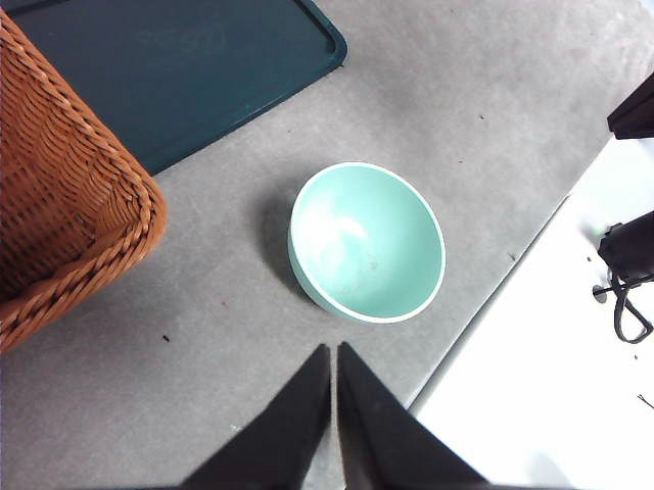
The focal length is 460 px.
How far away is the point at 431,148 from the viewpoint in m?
0.46

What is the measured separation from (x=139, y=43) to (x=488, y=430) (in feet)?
1.35

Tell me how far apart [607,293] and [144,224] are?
1.470 feet

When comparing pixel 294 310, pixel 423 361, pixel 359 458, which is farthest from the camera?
pixel 423 361

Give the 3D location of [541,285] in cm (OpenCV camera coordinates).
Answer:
(19.9, 3.8, 45.1)

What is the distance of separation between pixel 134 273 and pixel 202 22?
0.743 feet

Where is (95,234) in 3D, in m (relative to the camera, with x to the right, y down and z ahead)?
(-0.151, -0.007, 0.294)

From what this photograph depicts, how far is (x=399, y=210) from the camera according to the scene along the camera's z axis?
36.6 cm

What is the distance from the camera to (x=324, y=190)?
1.178 feet

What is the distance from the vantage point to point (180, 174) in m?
0.34

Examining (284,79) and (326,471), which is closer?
(326,471)

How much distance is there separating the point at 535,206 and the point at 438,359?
0.704 feet

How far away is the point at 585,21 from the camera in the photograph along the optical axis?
0.68 metres

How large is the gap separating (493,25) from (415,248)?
377 mm

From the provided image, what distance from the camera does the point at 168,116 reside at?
35.1cm

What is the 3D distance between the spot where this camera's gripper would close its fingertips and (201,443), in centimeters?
20.6

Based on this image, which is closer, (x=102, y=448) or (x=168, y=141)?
(x=102, y=448)

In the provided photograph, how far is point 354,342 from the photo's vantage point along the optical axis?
0.35 metres

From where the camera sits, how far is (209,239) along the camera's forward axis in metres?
0.34

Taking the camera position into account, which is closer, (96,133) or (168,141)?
(96,133)

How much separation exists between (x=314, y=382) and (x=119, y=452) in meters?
0.23

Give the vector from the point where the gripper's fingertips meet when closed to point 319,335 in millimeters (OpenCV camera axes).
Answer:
(-13, 37, 221)

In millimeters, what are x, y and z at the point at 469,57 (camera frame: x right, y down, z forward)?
(154, -216, 535)

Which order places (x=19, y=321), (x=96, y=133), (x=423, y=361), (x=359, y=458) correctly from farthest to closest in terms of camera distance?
(x=423, y=361) > (x=96, y=133) > (x=19, y=321) > (x=359, y=458)

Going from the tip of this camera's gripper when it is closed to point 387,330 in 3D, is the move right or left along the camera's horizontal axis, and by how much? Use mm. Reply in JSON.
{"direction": "right", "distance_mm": 41}

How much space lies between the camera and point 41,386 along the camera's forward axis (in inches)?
10.45

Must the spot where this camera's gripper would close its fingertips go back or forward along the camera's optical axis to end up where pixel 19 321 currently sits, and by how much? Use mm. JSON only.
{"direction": "forward", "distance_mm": 98}
